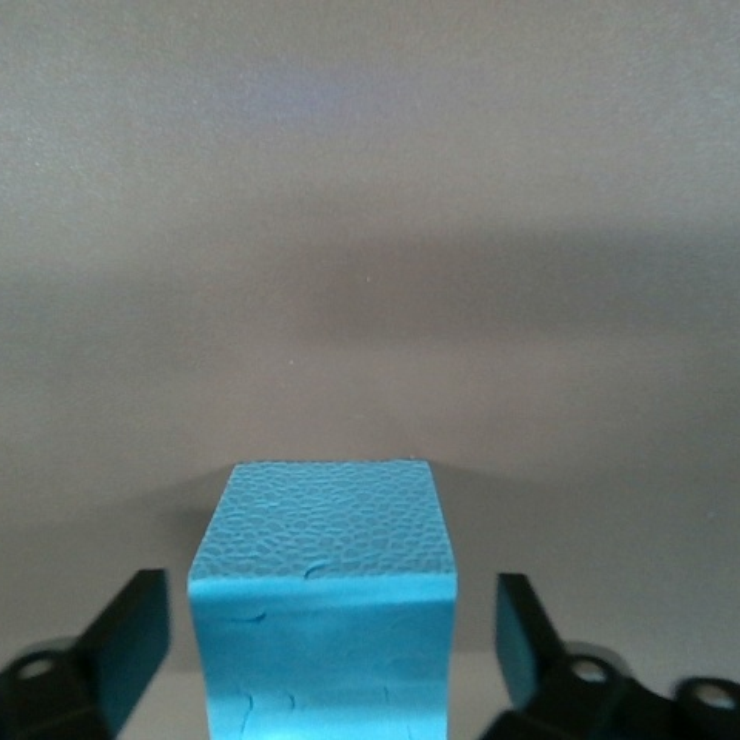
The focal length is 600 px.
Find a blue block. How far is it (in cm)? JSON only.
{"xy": [322, 574], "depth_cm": 13.1}
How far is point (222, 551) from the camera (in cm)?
13.9
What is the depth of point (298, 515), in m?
0.155
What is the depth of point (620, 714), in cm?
9.7
